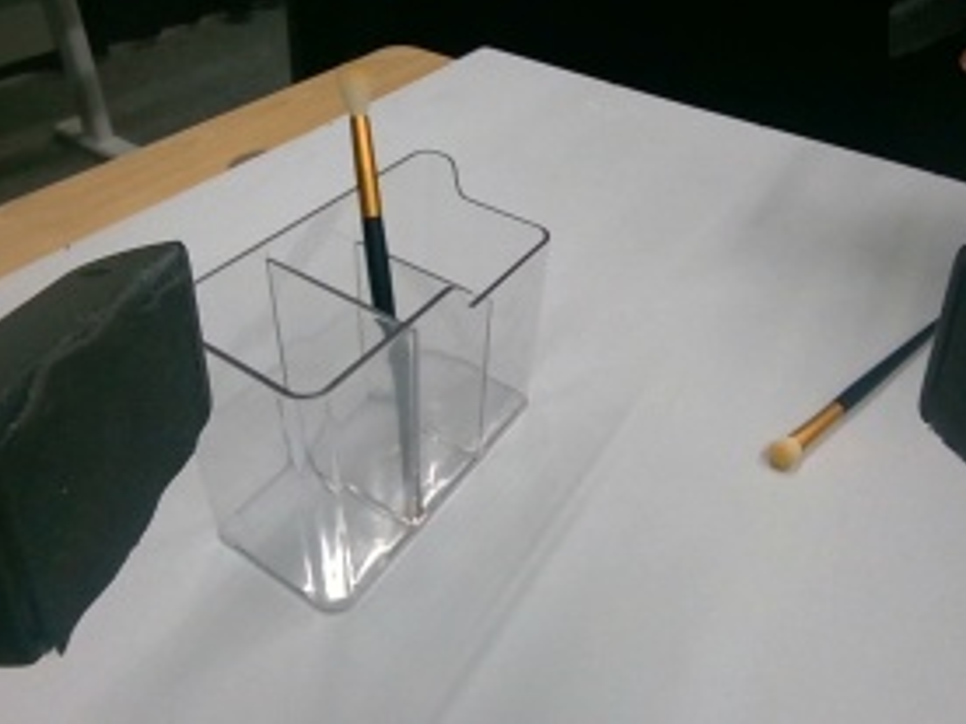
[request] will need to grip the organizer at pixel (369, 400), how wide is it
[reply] 5.7 in
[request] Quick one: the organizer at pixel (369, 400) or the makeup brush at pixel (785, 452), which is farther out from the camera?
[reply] the makeup brush
